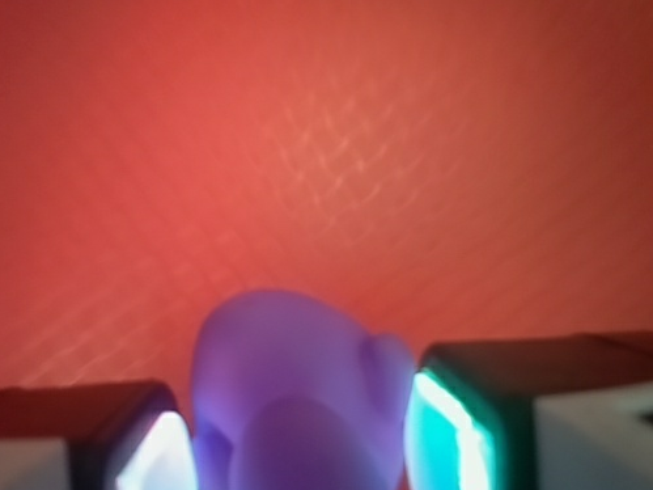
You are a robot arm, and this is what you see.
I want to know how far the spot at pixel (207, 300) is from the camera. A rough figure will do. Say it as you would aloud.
thirteen centimetres

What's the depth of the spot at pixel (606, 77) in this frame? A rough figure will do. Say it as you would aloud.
fourteen centimetres

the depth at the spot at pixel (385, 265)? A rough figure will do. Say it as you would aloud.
thirteen centimetres

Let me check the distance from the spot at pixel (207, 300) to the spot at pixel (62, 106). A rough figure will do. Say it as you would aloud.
seven centimetres

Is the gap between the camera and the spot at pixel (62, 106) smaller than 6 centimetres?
nope

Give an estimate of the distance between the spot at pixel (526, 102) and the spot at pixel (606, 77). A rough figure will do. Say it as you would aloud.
three centimetres

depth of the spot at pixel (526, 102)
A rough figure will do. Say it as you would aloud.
fourteen centimetres

